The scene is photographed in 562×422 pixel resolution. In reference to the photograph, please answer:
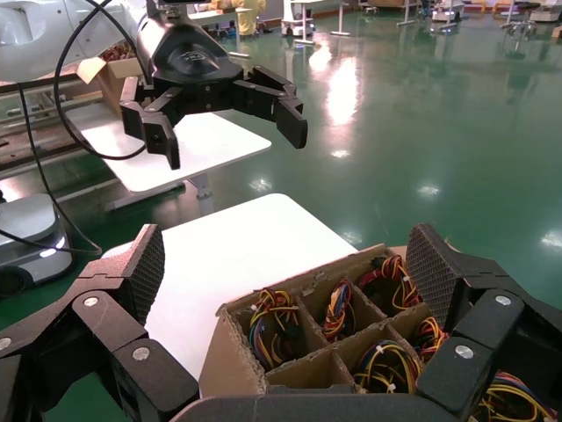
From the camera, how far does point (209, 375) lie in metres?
0.48

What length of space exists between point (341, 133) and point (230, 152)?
1.90 metres

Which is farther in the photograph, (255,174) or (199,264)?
(255,174)

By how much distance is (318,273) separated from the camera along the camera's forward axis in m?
0.51

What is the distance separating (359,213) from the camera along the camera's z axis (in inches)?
87.47

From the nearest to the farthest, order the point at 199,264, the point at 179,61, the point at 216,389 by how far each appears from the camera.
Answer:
1. the point at 179,61
2. the point at 216,389
3. the point at 199,264

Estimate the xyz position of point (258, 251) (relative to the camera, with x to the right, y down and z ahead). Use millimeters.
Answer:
(-56, 100, 933)

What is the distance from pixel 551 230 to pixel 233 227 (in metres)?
1.85

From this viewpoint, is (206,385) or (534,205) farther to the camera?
(534,205)

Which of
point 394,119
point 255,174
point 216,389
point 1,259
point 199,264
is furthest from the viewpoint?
point 394,119

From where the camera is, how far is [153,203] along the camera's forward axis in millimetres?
2261

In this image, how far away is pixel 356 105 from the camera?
12.058ft

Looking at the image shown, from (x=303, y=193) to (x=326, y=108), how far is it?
60.13 inches

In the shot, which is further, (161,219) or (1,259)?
(161,219)

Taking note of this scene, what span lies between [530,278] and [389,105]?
2.32m

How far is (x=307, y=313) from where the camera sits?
1.535 feet

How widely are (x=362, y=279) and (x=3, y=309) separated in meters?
1.71

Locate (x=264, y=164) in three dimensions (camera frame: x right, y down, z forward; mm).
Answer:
(-121, -328, 2731)

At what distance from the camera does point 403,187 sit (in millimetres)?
2443

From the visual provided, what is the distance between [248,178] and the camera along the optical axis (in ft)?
8.42

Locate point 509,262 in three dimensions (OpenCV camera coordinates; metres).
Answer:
(1.075, 0.243, 1.855)

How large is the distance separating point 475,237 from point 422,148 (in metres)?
1.07

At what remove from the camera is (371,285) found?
54.1 centimetres
